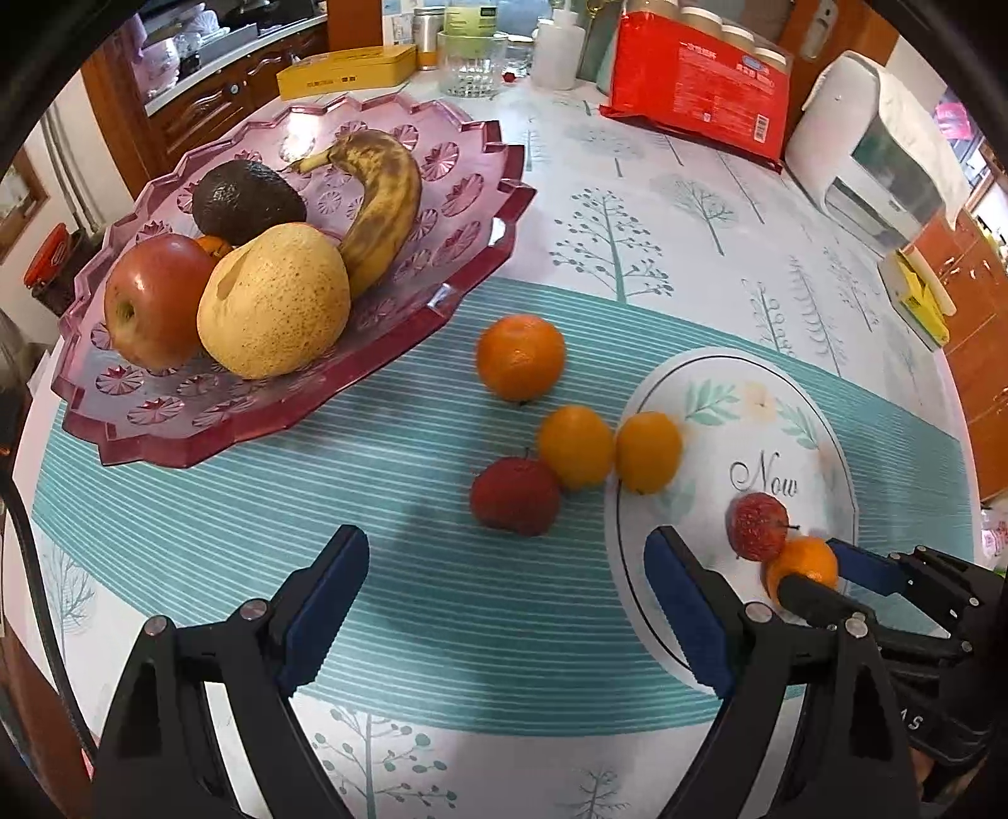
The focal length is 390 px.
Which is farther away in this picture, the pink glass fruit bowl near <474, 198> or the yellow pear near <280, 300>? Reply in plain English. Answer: Between the pink glass fruit bowl near <474, 198> and the yellow pear near <280, 300>, the object deeper in the scene is the pink glass fruit bowl.
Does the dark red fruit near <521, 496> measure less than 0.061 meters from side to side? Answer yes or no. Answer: Yes
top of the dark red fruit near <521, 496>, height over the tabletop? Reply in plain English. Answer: Measured up from the tabletop, the highest point of the dark red fruit near <521, 496> is at 0.026 meters.
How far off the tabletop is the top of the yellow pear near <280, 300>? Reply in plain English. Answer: Measured up from the tabletop, the highest point of the yellow pear near <280, 300> is at 0.072 meters.
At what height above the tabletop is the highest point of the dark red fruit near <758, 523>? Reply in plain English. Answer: Measured up from the tabletop, the highest point of the dark red fruit near <758, 523> is at 0.027 meters.
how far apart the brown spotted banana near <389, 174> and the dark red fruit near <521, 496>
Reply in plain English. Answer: Measured point to point, the brown spotted banana near <389, 174> and the dark red fruit near <521, 496> are 0.177 meters apart.
